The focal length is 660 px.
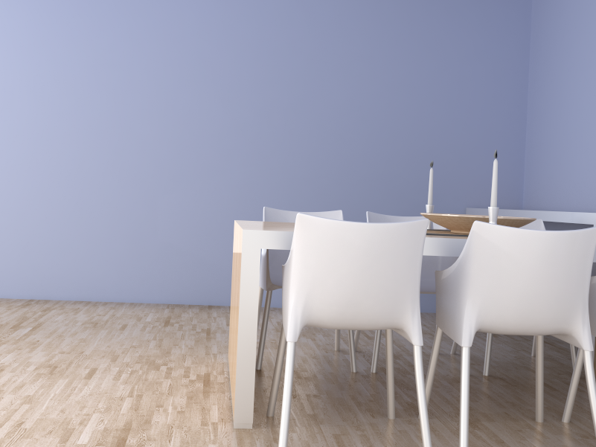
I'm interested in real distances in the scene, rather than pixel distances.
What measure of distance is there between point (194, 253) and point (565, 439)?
3140 millimetres

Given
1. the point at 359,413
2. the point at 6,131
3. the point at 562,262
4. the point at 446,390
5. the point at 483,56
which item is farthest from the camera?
the point at 483,56

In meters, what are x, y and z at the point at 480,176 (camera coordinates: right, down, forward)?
(1.44, -0.37, 5.29)

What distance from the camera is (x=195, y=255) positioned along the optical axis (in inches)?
198

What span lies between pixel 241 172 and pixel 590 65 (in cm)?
254

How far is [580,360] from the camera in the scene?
2.67 metres

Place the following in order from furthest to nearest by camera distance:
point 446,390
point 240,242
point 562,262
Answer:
point 446,390
point 240,242
point 562,262

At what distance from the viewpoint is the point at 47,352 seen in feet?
10.9

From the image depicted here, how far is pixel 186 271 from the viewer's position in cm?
503

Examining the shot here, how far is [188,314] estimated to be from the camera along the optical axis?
15.2 ft

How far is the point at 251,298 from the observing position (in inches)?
93.9

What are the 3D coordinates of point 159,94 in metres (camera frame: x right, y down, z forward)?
(-1.05, -0.99, 4.95)

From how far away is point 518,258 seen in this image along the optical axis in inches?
87.0

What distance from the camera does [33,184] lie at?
4.86 m

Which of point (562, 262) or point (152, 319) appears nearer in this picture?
point (562, 262)

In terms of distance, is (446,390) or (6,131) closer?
(446,390)

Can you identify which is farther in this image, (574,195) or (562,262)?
(574,195)

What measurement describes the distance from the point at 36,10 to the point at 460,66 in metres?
3.29

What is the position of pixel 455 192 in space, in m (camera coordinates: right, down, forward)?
(1.24, -0.25, 5.28)

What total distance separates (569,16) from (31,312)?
14.0ft

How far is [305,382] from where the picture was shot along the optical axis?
10.0ft

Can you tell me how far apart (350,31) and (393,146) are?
0.96 meters

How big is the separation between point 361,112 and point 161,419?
3298 millimetres
